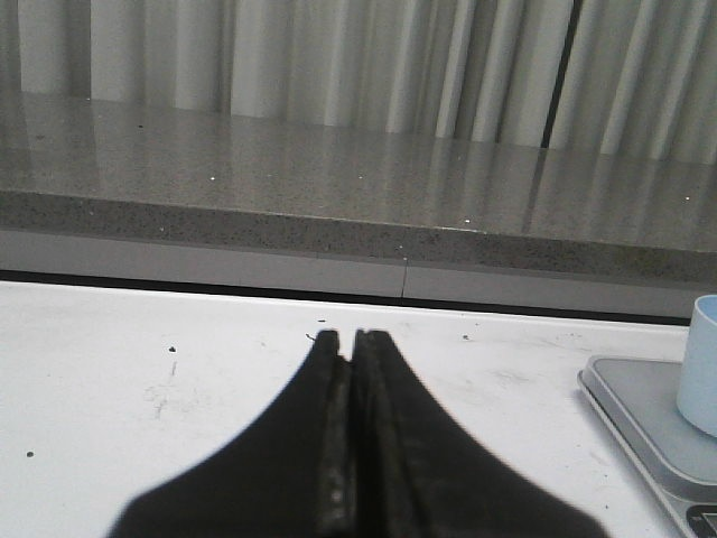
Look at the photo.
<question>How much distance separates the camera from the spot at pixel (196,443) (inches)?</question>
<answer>14.9 inches</answer>
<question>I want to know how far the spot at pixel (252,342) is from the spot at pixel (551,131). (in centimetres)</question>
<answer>96.8 centimetres</answer>
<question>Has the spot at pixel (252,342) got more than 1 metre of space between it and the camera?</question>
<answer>no</answer>
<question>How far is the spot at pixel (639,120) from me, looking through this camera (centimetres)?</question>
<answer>125.4 centimetres</answer>
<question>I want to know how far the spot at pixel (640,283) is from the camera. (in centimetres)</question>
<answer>62.3 centimetres</answer>
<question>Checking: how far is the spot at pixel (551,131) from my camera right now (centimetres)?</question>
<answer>124.0 centimetres</answer>
